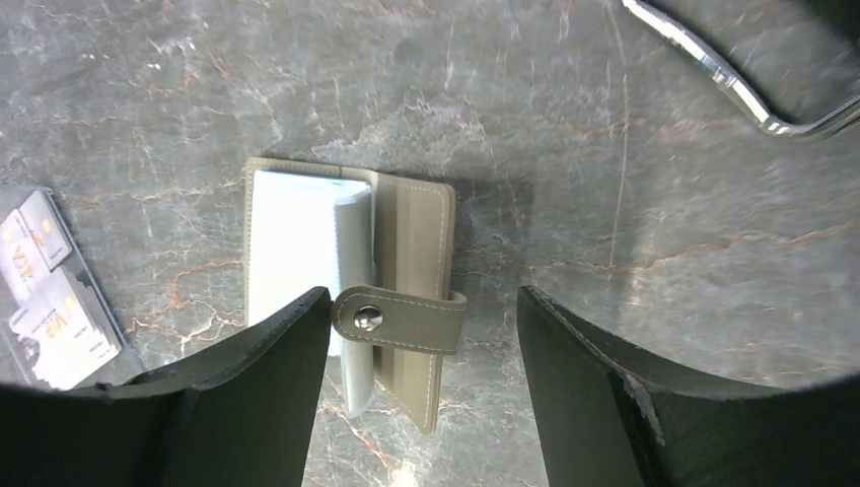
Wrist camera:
In photo terms, if a rope tied to the white credit card at (46, 230) is pulled rightwards, does the white credit card at (46, 230) move toward the centre or away from the centre?
Answer: Toward the centre
If the two vertical halves of the frame changed places, would the white credit card at (46, 230) be found to the right of the centre line?
Answer: Yes
